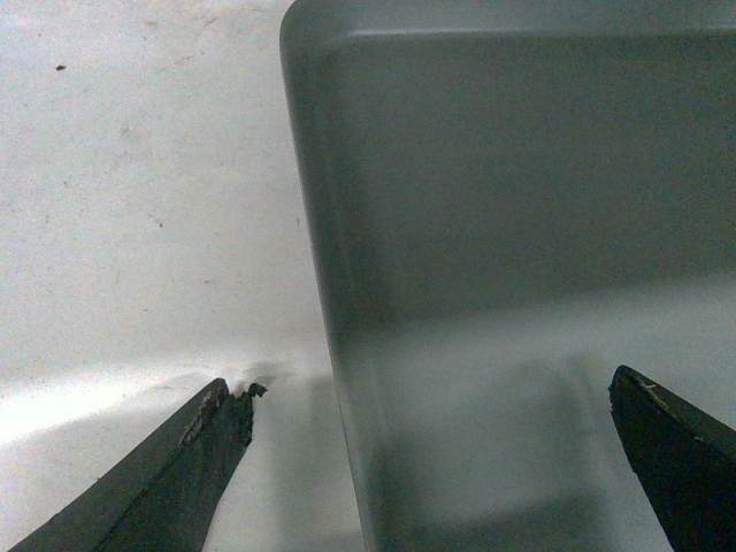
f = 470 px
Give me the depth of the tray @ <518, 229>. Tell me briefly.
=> Estimated at 138 mm.
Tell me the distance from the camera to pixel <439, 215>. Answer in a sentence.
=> The camera is 138 mm from pixel <439, 215>.
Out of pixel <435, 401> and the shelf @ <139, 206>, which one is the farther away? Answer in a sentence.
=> The shelf @ <139, 206>, it's more distant.
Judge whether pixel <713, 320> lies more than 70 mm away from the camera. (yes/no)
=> Yes.
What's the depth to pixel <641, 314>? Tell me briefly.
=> 129 mm, roughly.
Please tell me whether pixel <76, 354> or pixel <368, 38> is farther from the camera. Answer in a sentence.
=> Pixel <368, 38> is more distant.
